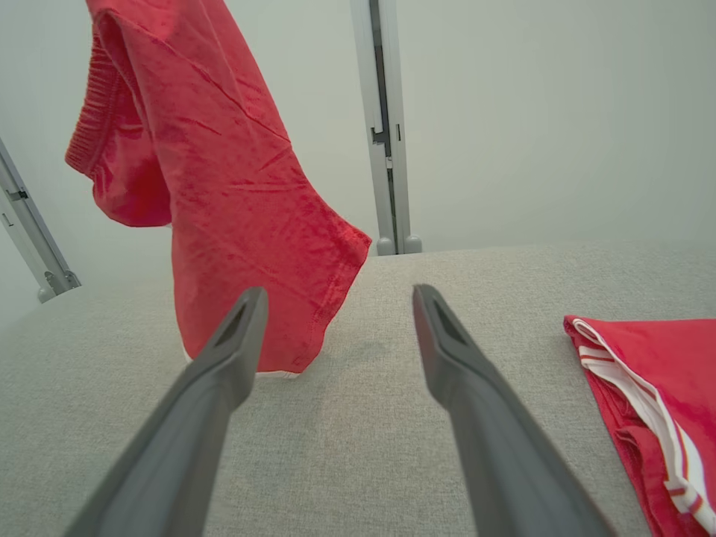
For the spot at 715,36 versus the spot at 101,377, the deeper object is the spot at 715,36.
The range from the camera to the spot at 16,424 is 33.3 centimeters.
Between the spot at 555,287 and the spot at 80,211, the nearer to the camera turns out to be the spot at 555,287.
